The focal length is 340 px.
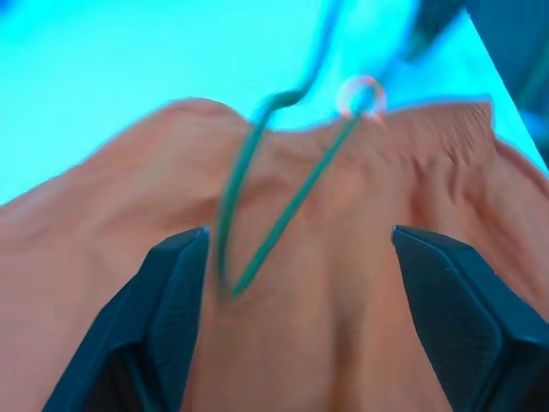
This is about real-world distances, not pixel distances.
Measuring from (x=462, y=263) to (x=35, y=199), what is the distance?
0.218 meters

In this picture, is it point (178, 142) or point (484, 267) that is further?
point (178, 142)

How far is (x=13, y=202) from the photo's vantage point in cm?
20.0

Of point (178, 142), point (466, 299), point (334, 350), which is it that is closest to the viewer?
point (466, 299)

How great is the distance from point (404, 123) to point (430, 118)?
0.016 m

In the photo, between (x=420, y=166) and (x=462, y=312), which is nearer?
(x=462, y=312)

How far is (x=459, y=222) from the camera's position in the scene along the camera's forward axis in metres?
0.171

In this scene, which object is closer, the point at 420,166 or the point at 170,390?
the point at 170,390

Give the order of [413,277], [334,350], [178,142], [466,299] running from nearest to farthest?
[466,299] → [413,277] → [334,350] → [178,142]

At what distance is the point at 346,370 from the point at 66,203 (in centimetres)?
16.9

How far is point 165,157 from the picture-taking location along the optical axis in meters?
0.184

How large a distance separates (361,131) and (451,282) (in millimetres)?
151

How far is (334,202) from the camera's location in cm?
18.1

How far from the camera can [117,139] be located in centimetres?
20.2

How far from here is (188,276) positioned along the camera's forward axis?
0.270ft

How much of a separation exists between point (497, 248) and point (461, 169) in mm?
50

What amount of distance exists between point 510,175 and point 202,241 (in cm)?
17.6

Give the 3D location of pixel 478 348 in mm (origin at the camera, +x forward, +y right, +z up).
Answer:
(64, 39, -27)

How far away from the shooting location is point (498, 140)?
0.657 feet

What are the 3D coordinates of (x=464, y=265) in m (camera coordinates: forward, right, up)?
(0.072, 0.041, -0.012)

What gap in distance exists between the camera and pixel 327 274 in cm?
15.6

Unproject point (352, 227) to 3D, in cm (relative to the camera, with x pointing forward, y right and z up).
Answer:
(17.1, 3.9, -1.0)

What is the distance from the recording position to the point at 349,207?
0.585 ft
